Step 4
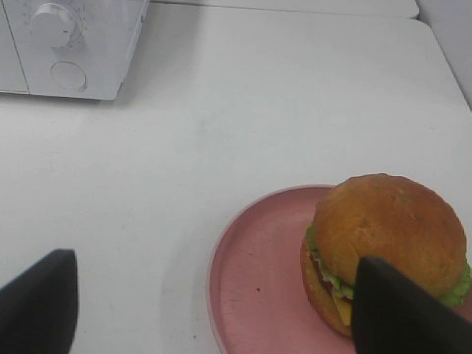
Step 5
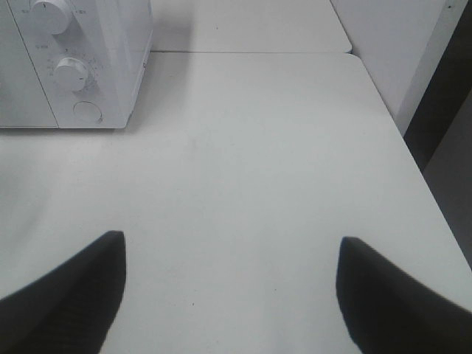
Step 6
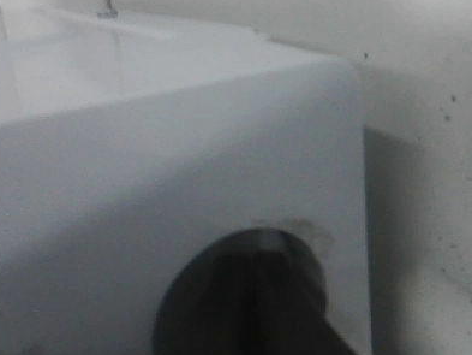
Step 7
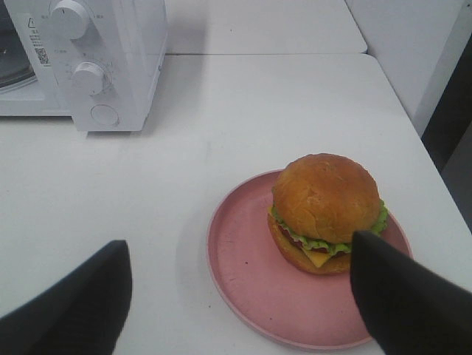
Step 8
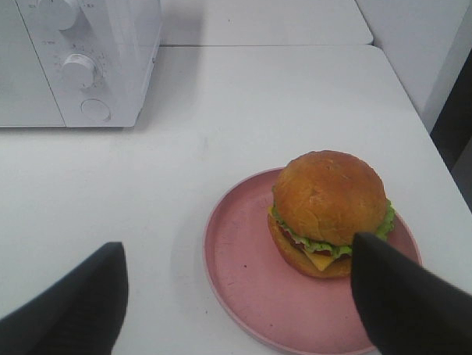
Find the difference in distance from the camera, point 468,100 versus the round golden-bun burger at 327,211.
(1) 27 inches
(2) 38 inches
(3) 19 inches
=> 3
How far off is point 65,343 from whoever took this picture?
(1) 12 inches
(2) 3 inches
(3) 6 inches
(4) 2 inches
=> 2
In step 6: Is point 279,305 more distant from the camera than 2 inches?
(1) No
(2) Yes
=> 2
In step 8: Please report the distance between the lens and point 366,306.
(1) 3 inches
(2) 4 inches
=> 2
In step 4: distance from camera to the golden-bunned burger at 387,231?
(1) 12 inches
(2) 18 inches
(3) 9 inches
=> 1
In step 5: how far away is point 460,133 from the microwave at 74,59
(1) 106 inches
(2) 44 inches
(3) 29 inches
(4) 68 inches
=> 2
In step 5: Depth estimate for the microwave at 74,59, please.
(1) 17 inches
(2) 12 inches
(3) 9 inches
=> 1
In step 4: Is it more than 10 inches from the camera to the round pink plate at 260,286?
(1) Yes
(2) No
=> 1
